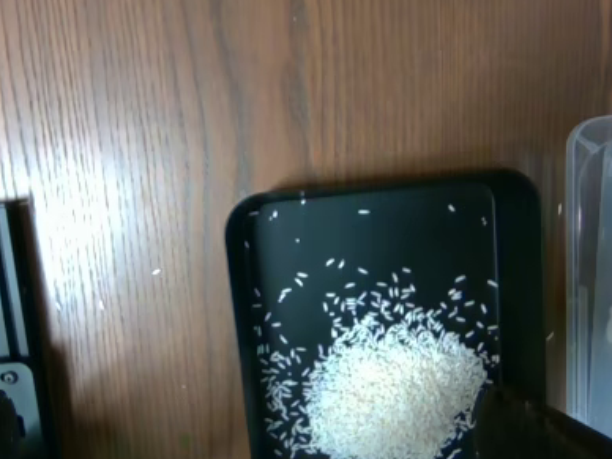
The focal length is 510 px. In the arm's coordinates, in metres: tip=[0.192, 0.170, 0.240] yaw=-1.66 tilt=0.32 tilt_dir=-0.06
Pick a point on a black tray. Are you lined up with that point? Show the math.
Black tray: pixel (262, 250)
Going straight down, the gripper lands at: (242, 233)
Error right in the image ~ 0.014 m
Error up in the image ~ -0.012 m
Image right, in the arm's axes = (cos(yaw), sin(yaw)) = (cos(-1.66), sin(-1.66)) = (-0.089, -0.996)
Image up, in the arm's axes = (-sin(yaw), cos(yaw)) = (0.996, -0.089)
Move = error right * image right + error up * image up = 0.014 * (-0.089, -0.996) + (-0.012) * (0.996, -0.089) = (-0.013, -0.013) m
New position = tip + move = (0.192, 0.170) + (-0.013, -0.013) = (0.179, 0.157) m
Length of the move = sqrt((-0.013)**2 + (-0.013)**2) = 0.018 m
Lined up (within 0.02 m)? 0.018 < 0.02, so yes
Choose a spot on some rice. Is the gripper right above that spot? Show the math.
Rice: pixel (388, 399)
Going straight down, the gripper lands at: (242, 233)
Error right in the image ~ 0.105 m
Error up in the image ~ -0.117 m
Image right, in the arm's axes = (cos(yaw), sin(yaw)) = (cos(-1.66), sin(-1.66)) = (-0.089, -0.996)
Image up, in the arm's axes = (-sin(yaw), cos(yaw)) = (0.996, -0.089)
Move = error right * image right + error up * image up = 0.105 * (-0.089, -0.996) + (-0.117) * (0.996, -0.089) = (-0.126, -0.094) m
New position = tip + move = (0.192, 0.170) + (-0.126, -0.094) = (0.066, 0.076) m
Length of the move = sqrt((-0.126)**2 + (-0.094)**2) = 0.157 m
Lined up (within 0.02 m)? 0.157 >= 0.02, so no
